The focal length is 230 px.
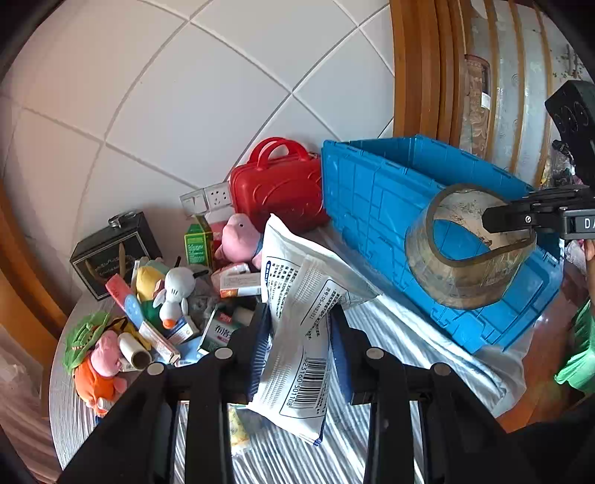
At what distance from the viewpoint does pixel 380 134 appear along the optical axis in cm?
84.8

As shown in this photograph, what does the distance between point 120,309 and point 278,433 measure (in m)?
0.51

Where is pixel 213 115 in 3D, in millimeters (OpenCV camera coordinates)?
(-241, -394, 545)

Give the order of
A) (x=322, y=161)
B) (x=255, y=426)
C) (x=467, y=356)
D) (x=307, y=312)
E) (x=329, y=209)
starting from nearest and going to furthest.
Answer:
(x=307, y=312) → (x=255, y=426) → (x=467, y=356) → (x=322, y=161) → (x=329, y=209)

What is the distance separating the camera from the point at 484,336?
0.29 meters

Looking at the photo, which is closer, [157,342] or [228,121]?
[157,342]

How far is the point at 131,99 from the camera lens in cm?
39.1

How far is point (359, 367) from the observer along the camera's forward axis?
7.2cm

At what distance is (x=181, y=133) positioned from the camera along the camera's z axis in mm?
528

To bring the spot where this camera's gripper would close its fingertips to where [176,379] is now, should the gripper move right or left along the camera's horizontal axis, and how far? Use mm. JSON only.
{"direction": "left", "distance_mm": 43}

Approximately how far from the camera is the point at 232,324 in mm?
392

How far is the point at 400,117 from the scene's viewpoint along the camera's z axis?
725mm

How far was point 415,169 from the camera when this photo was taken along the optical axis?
27.08 inches

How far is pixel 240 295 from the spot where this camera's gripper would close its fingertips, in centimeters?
33.2

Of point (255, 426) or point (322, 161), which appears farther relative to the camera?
point (322, 161)

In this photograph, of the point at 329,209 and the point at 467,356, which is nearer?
the point at 467,356

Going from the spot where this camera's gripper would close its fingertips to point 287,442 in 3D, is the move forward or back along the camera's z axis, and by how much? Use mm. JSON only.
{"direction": "forward", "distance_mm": 155}

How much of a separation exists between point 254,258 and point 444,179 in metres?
0.63

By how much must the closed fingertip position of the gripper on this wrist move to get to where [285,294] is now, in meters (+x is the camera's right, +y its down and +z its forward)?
(-0.005, -0.015, -0.025)

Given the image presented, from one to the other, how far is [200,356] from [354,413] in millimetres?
293

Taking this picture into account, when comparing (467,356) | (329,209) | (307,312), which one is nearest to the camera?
(307,312)

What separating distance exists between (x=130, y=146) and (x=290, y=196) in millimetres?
501

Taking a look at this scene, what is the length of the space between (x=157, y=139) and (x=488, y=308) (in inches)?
33.38

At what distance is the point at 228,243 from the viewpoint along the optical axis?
0.49 meters

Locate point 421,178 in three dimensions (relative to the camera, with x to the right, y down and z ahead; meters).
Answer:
(0.205, -0.122, 0.323)

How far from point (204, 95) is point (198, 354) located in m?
0.65

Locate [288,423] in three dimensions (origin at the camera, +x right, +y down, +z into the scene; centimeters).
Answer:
(-0.5, 9.1, 9.7)
